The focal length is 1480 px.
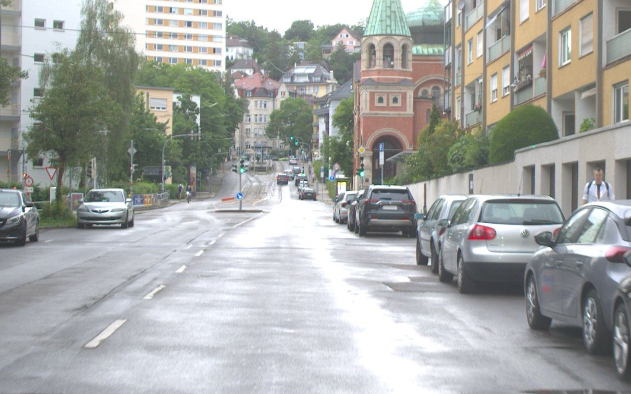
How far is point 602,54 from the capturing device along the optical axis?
169ft

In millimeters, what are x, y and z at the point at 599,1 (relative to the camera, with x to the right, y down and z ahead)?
(9907, -6777, 51760)

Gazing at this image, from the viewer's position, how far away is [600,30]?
51938 millimetres

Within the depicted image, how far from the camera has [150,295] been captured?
19.0 meters

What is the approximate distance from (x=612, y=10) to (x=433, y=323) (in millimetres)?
34819

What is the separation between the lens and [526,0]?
67.3m

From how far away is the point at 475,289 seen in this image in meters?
21.1

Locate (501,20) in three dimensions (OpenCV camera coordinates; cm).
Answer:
(962, -906, 7638)

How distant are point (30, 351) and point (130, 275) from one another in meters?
9.28

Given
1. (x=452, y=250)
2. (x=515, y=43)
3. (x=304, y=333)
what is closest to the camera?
(x=304, y=333)

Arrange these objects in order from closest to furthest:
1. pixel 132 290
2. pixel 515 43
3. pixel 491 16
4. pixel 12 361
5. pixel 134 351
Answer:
pixel 12 361, pixel 134 351, pixel 132 290, pixel 515 43, pixel 491 16

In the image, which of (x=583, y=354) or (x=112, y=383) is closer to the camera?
(x=112, y=383)

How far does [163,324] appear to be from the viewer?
15125 mm

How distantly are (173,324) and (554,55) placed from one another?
49.5 metres

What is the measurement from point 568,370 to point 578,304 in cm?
285

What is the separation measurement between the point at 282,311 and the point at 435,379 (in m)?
5.57

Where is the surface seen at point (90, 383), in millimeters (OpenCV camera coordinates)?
(-1640, 1358, 10813)

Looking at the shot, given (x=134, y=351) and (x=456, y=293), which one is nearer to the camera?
(x=134, y=351)

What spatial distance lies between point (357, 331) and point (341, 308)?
2447mm

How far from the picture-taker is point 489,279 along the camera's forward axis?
843 inches

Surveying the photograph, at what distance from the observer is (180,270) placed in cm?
2338

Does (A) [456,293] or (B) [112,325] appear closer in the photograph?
(B) [112,325]

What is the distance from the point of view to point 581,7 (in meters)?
55.0
